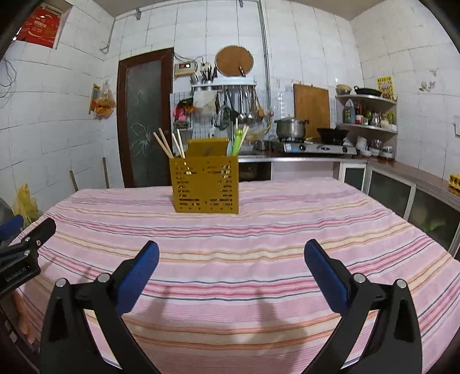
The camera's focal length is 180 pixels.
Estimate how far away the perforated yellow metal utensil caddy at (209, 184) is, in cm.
40.6
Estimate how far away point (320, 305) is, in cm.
14.9
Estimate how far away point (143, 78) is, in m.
1.41
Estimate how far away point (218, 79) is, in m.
1.42
